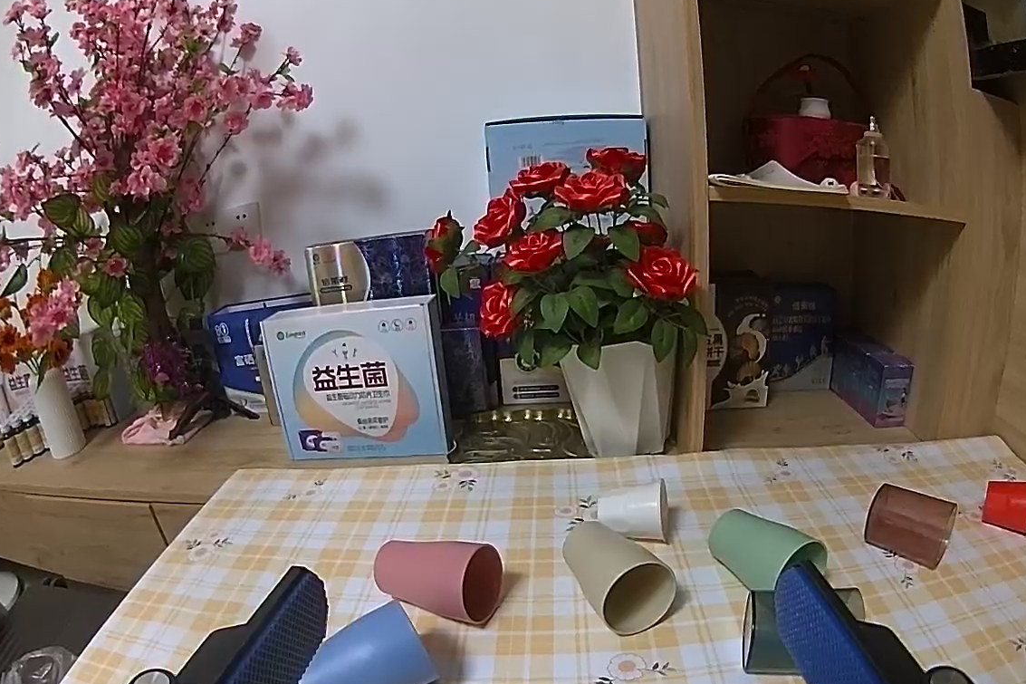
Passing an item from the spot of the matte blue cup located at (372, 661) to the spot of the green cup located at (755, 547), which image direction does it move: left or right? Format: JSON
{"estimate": "right"}
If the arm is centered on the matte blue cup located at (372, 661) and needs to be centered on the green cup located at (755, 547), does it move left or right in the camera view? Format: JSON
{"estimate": "right"}
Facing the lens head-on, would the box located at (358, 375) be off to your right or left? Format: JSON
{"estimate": "right"}
